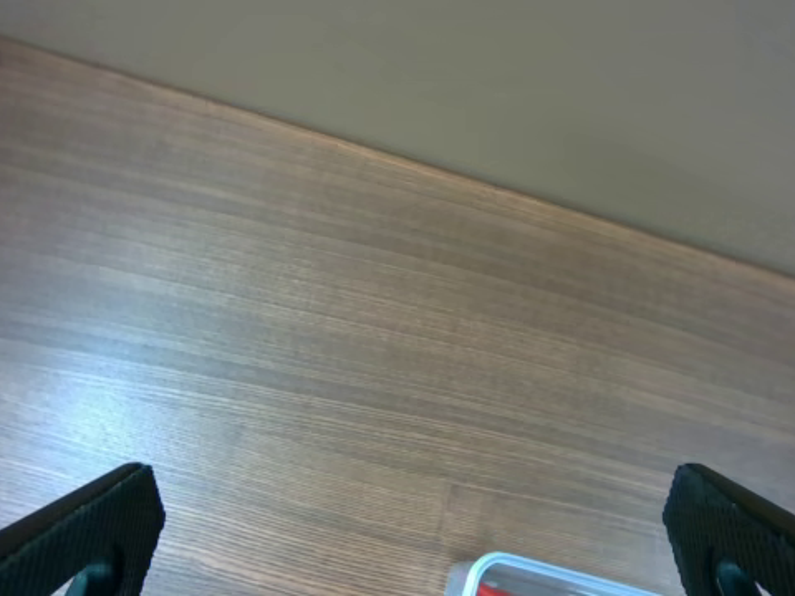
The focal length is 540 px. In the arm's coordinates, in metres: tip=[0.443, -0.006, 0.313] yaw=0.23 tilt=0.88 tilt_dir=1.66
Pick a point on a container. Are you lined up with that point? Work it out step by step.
Container: at (501, 563)
Spot straight below the gripper: (343, 525)
Offset right in the image ≈ 0.086 m
Offset up in the image ≈ -0.021 m
Image right, in the arm's axes = (cos(yaw), sin(yaw)) = (cos(0.23), sin(0.23)) = (0.974, 0.228)
Image up, in the arm's axes = (-sin(yaw), cos(yaw)) = (-0.228, 0.974)
Move = offset right × image right + offset up × image up = 0.086 × (0.974, 0.228) + (-0.021) × (-0.228, 0.974) = (0.089, -0.001) m
Target = tip + move = (0.443, -0.006) + (0.089, -0.001) = (0.532, -0.007) m
Length of the move = √(0.089² + (-0.001)²) = 0.089 m
Lined up (within 0.02 m)? 0.089 ≥ 0.02, so no
